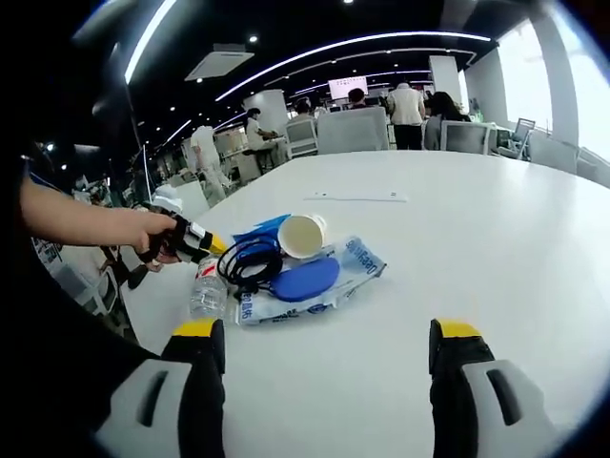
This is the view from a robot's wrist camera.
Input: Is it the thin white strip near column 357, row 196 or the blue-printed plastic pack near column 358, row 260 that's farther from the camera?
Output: The thin white strip.
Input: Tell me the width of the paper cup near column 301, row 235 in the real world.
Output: Roughly 3 inches.
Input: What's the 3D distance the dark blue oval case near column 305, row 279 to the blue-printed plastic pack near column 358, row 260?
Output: Roughly 3 inches.
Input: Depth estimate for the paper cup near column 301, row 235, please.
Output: Roughly 13 inches.
